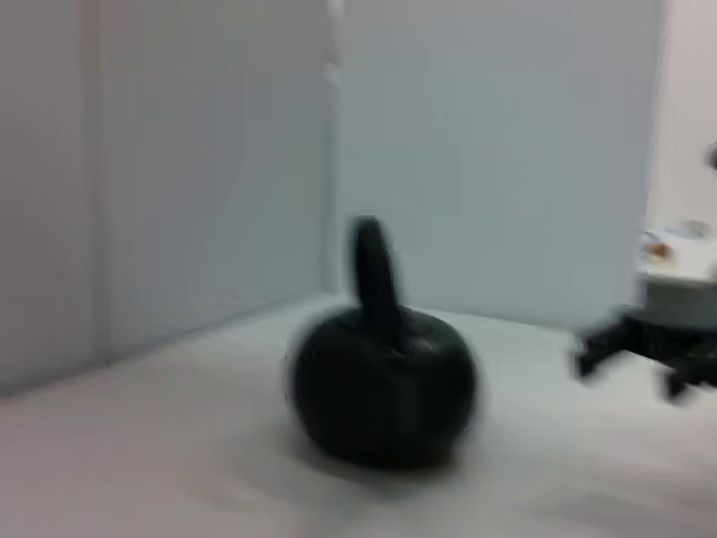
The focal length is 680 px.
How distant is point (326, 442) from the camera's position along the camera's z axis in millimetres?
443

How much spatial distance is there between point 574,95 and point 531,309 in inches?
10.14

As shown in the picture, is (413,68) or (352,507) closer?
(352,507)

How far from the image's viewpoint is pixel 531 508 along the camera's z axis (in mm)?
407

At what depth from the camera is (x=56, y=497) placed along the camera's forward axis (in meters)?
0.390

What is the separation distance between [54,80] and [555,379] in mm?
500

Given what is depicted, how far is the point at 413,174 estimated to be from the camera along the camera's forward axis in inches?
34.87

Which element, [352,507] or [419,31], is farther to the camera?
[419,31]

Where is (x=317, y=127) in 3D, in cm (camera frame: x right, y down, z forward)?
(-4.3, -18.9, 89.0)

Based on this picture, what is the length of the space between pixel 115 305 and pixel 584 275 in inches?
20.69

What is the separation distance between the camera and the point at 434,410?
42.0cm

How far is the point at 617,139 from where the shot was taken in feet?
2.542

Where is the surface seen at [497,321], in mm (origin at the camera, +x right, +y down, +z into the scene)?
(184, 62, 854)

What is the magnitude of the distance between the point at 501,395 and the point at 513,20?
45.6 centimetres

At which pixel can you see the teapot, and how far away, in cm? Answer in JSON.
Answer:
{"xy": [383, 387], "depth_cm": 40.7}

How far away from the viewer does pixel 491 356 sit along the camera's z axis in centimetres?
70.0

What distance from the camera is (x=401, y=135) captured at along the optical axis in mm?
884

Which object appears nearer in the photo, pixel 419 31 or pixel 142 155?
pixel 142 155
